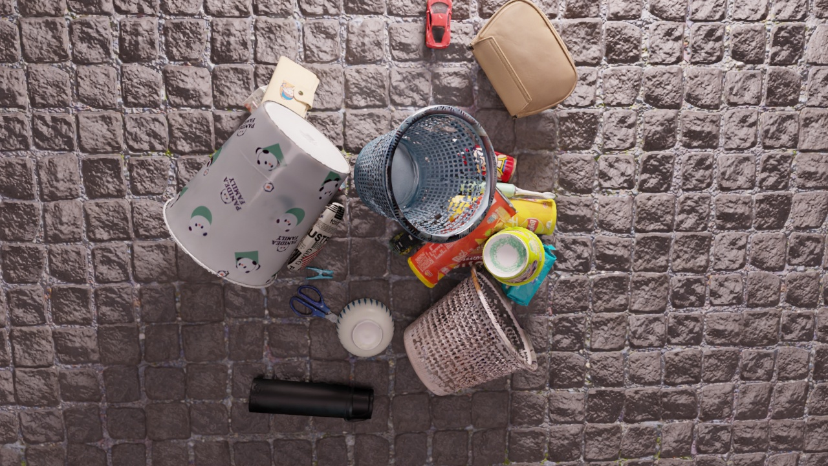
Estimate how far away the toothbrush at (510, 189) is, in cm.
114.3
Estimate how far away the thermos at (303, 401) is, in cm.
119.9
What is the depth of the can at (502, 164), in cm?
114.4
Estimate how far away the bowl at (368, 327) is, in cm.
117.2
